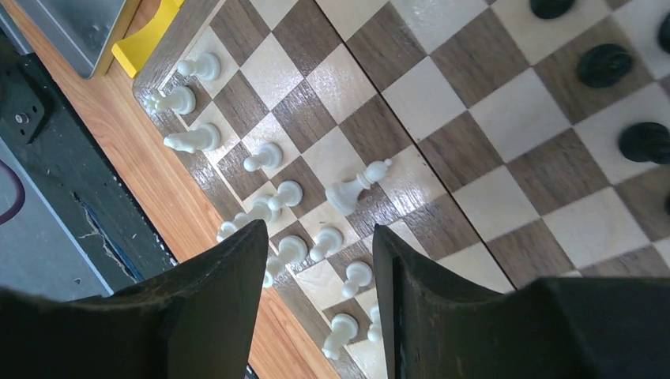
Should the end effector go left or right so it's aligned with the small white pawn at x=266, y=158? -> left
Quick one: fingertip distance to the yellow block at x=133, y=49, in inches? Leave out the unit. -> 7.5
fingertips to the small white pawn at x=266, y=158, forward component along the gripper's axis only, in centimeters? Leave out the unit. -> 5.8
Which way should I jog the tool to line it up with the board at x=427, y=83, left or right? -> right
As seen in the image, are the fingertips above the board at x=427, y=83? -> no
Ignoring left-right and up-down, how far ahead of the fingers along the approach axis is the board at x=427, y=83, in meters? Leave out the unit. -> 0.058
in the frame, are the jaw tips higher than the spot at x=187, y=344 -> yes
